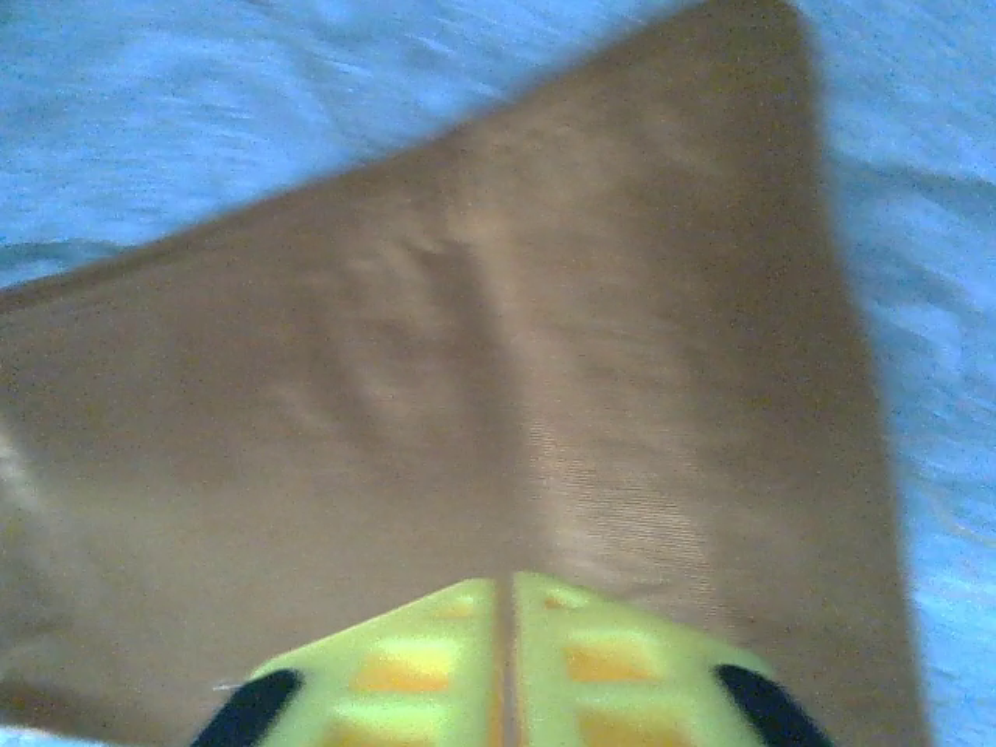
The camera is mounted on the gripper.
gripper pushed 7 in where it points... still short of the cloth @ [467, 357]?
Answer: no
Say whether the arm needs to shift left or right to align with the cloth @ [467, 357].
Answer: left
